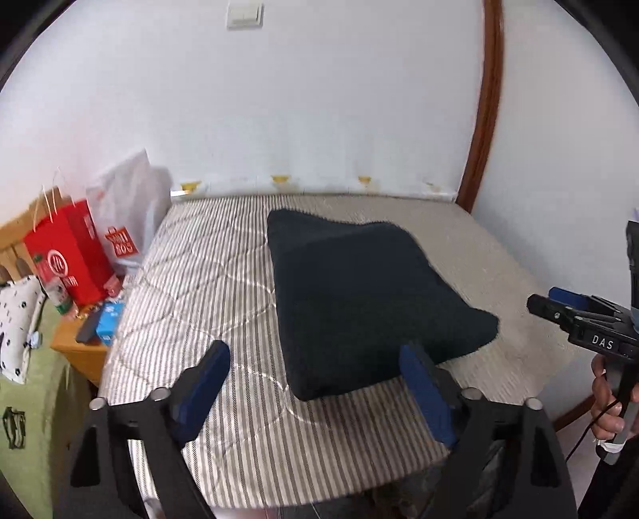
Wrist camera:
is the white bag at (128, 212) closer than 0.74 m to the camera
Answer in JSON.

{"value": true}

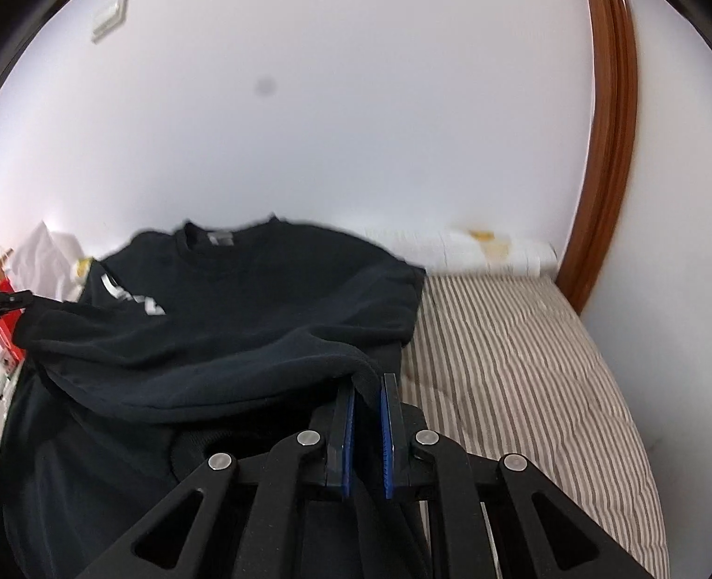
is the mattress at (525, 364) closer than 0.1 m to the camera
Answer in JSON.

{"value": false}

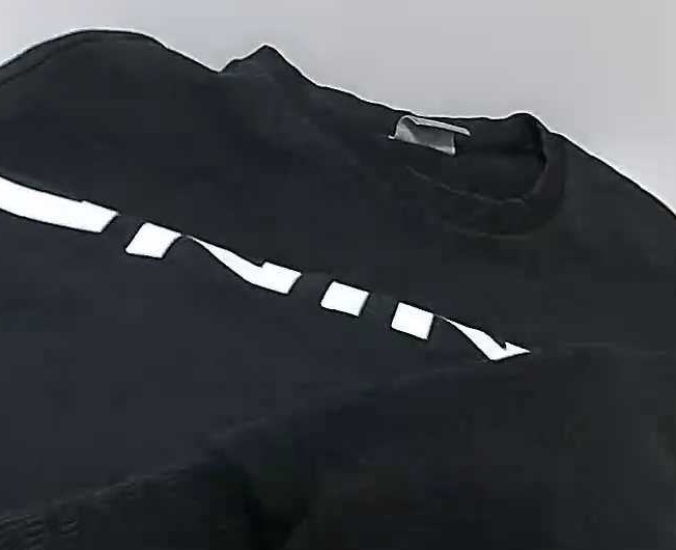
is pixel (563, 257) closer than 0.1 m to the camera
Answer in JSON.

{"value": false}

